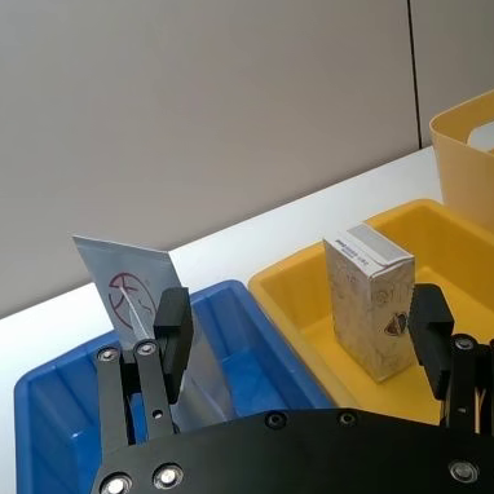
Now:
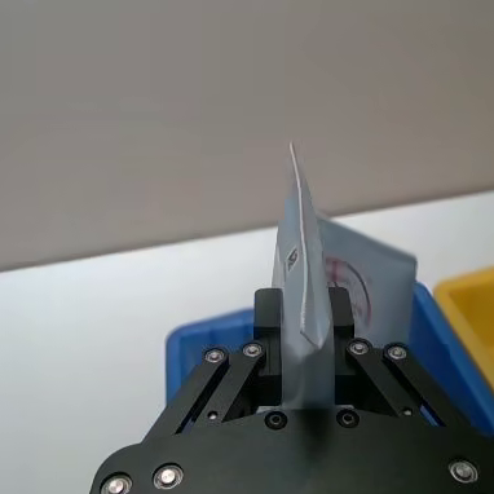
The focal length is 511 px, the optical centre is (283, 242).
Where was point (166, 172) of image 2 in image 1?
[2, 238]
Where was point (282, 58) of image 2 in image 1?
[87, 113]
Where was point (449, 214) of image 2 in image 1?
[280, 217]
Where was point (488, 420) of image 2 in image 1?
[292, 375]
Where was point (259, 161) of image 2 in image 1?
[92, 208]
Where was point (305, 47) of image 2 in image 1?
[106, 99]
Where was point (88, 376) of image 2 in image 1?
out of view
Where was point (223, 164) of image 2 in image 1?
[58, 219]
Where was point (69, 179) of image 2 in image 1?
out of view
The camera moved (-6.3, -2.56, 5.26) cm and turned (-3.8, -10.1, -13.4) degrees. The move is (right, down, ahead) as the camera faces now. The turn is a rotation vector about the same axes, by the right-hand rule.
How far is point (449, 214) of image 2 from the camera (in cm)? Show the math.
In image 1: (280, 217)
Lens distortion: small
Corrected for the turn = (280, 217) rotated by (3.8, 10.1, 13.4) degrees = (380, 193)
Parallax in x = 380 - 449 = -69 px
Pixels from centre = 380 - 283 = 97 px
Depth = (focal length · move right - pixels from centre · move ahead) / parallax = (511 · (-6.3) - 97 · 5.26) / (-69) = (-3219.3 - 510.22) / (-69) = -3729.52 / (-69) = 54.1 cm
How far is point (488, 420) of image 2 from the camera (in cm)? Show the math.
In image 1: (292, 375)
Lens distortion: small
Corrected for the turn = (292, 375) rotated by (3.8, 10.1, 13.4) degrees = (354, 350)
Parallax in x = 354 - 488 = -134 px
Pixels from centre = 354 - 283 = 71 px
Depth = (focal length · move right - pixels from centre · move ahead) / parallax = (511 · (-6.3) - 71 · 5.26) / (-134) = (-3219.3 - 373.46) / (-134) = -3592.76 / (-134) = 26.8 cm
